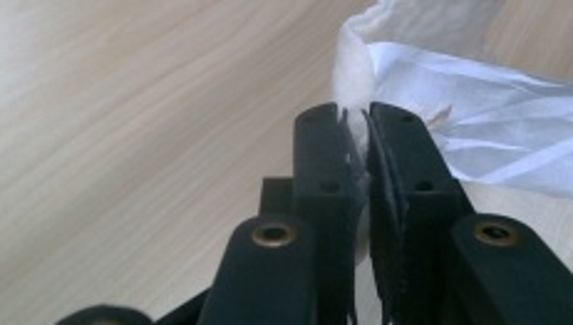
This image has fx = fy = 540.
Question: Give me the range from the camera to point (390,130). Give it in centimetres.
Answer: 9.6

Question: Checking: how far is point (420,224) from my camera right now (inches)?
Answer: 3.0

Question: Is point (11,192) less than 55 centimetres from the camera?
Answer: Yes

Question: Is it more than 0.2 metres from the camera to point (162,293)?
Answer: Yes

